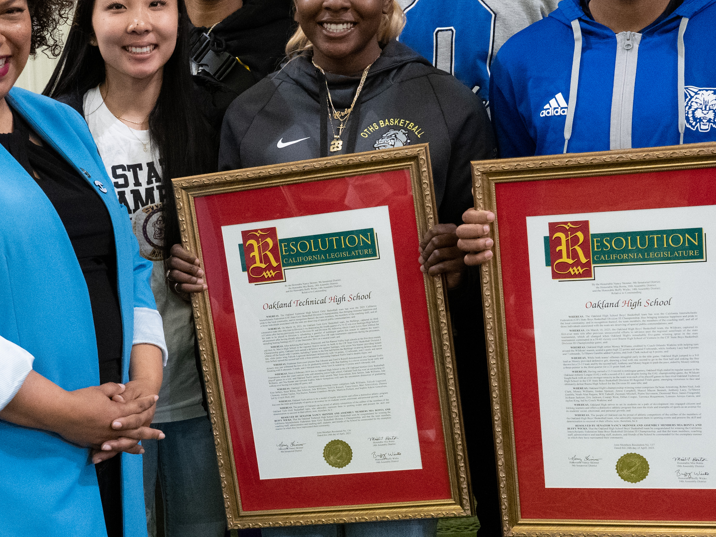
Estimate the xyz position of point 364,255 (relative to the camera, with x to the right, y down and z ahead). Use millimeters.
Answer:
(14, -24, 1838)

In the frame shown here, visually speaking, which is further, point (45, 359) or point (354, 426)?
point (354, 426)

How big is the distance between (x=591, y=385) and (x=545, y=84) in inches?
22.8

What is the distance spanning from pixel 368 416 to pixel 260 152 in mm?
541

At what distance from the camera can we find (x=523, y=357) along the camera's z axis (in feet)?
5.98

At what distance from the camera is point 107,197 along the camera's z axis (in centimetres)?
171

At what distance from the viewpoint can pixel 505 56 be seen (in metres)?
2.00

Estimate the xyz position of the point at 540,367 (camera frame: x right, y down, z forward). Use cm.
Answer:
(33, 18, 182)

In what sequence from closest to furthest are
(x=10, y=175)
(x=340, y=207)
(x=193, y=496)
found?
(x=10, y=175), (x=340, y=207), (x=193, y=496)

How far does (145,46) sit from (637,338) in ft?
3.62

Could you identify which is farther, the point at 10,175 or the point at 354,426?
the point at 354,426

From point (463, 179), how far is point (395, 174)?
0.19 meters

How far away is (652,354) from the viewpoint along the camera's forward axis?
5.73 ft

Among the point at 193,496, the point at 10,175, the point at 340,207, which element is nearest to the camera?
the point at 10,175

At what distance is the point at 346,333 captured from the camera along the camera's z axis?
1.88m

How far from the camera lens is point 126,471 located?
1714mm

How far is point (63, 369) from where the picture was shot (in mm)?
1591

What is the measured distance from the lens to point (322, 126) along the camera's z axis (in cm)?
196

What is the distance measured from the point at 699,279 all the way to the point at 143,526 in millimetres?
1012

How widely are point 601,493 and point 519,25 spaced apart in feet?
3.49

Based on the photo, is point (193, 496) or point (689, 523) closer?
point (689, 523)

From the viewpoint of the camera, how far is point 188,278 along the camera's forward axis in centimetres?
192

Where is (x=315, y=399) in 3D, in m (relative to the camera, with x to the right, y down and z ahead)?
(-0.07, 0.24, 1.92)
